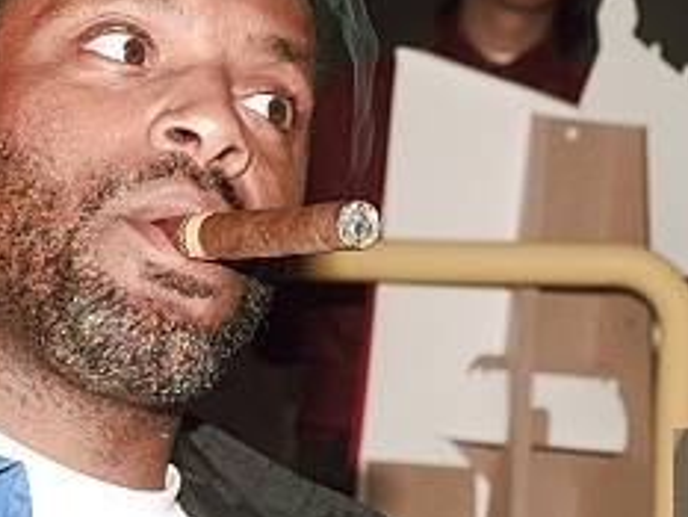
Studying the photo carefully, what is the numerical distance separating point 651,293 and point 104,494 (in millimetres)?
798

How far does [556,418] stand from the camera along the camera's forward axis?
8.45 feet

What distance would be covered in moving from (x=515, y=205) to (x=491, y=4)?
652 mm

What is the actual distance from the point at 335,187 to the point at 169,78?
50.5 inches

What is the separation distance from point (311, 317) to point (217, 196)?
4.88 feet

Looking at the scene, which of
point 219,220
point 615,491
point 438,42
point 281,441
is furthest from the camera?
point 281,441

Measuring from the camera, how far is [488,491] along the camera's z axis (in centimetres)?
260

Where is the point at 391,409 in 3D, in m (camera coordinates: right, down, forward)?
(0.05, 0.17, 2.67)

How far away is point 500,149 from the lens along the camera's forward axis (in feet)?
9.06

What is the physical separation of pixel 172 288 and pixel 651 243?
1.42 m

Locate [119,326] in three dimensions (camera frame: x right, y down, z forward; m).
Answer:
(-0.16, 0.05, 1.65)

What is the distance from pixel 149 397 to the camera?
1.68 m

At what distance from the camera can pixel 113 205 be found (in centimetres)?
167

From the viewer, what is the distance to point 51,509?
1684 millimetres

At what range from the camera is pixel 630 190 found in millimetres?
2699

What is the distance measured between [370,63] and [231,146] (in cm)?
107

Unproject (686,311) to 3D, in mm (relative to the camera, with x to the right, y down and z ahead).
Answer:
(346, 53, 2313)

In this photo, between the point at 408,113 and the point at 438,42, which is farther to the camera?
the point at 438,42

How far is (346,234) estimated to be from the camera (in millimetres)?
1424

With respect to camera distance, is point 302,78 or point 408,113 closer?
point 302,78

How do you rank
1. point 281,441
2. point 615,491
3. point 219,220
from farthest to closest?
1. point 281,441
2. point 615,491
3. point 219,220

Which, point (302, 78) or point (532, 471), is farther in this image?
point (532, 471)

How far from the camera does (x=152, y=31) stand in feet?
5.71
